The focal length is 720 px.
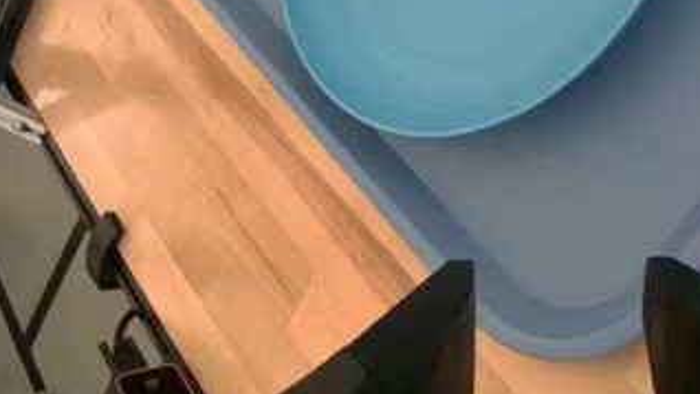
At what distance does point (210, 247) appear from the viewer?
0.516 m

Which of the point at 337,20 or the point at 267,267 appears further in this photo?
the point at 267,267

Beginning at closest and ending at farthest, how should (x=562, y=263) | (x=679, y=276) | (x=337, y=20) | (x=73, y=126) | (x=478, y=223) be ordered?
(x=679, y=276)
(x=562, y=263)
(x=478, y=223)
(x=337, y=20)
(x=73, y=126)

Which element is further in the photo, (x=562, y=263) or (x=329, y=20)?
(x=329, y=20)

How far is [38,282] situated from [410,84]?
2527 millimetres

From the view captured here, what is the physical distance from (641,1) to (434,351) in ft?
0.776

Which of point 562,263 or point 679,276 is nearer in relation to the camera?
point 679,276

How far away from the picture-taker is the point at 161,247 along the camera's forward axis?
558 mm

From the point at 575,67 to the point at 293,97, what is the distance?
18.2cm

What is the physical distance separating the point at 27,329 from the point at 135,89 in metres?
2.311

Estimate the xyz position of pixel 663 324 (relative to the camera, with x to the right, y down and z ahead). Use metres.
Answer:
(0.041, 0.017, 0.089)

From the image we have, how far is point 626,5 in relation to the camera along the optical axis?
290mm

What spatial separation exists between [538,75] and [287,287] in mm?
215

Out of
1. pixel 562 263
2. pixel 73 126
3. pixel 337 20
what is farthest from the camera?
pixel 73 126

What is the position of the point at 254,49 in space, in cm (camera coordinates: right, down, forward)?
(-5.8, -9.3, 46.2)

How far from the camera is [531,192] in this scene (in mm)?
333

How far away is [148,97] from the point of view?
584 millimetres

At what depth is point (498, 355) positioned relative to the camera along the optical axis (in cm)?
34.5

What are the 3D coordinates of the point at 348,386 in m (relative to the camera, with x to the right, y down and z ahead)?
(0.000, 0.017, 0.068)

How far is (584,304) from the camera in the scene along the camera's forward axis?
1.021 feet

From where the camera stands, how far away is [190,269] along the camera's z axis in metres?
0.532

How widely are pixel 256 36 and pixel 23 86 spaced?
0.366m

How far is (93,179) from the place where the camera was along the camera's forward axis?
2.089ft
